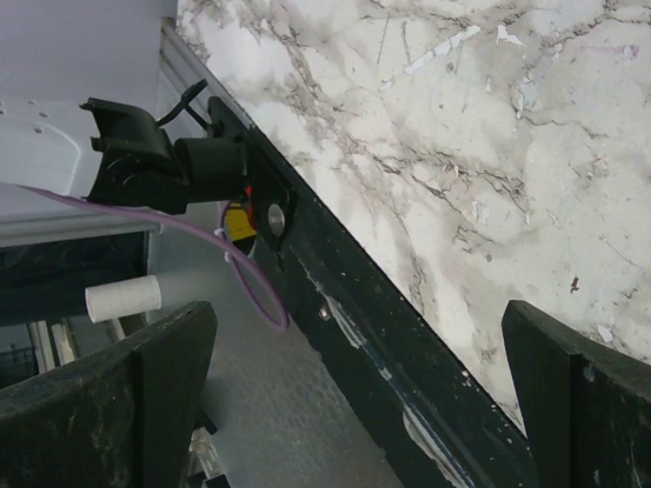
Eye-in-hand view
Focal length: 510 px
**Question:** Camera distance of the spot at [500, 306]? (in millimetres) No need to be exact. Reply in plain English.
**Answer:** Measured from the camera, the spot at [500, 306] is 276 mm away.

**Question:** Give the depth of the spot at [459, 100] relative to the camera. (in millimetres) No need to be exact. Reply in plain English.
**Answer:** Looking through the camera, the spot at [459, 100] is about 281 mm away.

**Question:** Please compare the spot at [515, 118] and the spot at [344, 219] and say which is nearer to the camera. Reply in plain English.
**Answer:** From the camera's viewpoint, the closer of the spot at [515, 118] and the spot at [344, 219] is the spot at [515, 118].

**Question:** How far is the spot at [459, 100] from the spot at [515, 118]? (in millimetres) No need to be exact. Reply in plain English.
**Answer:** The distance from the spot at [459, 100] to the spot at [515, 118] is 40 mm.

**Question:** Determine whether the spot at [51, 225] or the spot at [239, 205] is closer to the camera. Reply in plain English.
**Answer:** Looking at the spot at [51, 225] and the spot at [239, 205], the camera sits closer to the spot at [239, 205].

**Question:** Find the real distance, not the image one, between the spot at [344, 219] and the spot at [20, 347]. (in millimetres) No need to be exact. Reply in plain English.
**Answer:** Taking depth into account, the spot at [344, 219] and the spot at [20, 347] are 2262 mm apart.

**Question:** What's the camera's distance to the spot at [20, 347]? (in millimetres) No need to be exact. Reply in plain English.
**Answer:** The z-distance from the camera to the spot at [20, 347] is 2221 mm.

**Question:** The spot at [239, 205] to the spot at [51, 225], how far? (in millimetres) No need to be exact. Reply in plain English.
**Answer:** The vector from the spot at [239, 205] to the spot at [51, 225] has a length of 381 mm.

